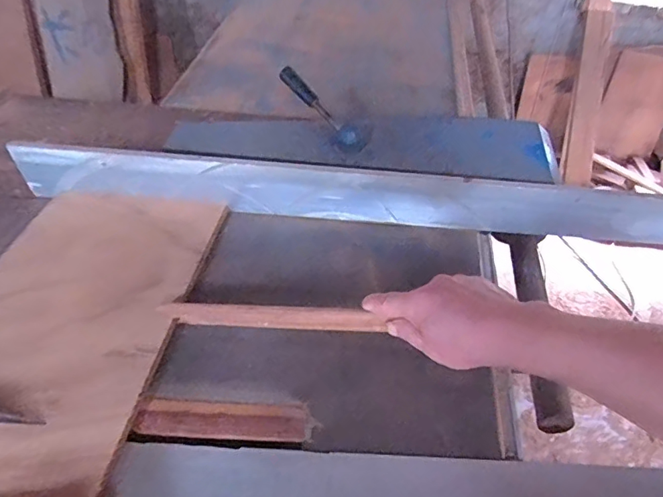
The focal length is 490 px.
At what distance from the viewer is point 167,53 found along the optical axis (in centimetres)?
226.2

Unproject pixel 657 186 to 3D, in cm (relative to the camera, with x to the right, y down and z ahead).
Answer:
(140.7, -26.8, 191.2)

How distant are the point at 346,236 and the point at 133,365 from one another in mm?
278

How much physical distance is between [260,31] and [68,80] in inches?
50.11

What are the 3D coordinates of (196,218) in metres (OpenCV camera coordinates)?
(-0.164, -0.038, 0.661)

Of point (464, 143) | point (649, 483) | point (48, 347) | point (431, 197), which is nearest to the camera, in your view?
point (649, 483)

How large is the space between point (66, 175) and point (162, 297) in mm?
228

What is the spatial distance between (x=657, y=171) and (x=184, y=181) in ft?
6.703

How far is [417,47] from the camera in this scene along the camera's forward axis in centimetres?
107.6

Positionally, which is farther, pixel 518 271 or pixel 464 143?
pixel 464 143

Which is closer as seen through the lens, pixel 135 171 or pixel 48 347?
pixel 48 347

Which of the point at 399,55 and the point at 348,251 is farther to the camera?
the point at 399,55

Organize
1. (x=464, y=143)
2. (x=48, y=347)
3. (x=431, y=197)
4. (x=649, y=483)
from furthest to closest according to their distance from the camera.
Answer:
(x=464, y=143)
(x=431, y=197)
(x=48, y=347)
(x=649, y=483)

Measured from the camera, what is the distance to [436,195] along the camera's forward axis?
2.017ft

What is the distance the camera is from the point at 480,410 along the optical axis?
474 millimetres

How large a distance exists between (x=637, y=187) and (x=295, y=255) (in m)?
1.906

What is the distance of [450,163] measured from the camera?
2.245ft

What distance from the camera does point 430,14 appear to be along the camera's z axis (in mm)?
1171

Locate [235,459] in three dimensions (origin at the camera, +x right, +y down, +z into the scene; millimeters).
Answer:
(-80, 186, 460)

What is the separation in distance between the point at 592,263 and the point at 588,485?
1.481 metres

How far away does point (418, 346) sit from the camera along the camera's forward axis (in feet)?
1.363

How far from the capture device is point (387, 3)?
51.77 inches

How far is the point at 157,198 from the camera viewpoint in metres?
0.686
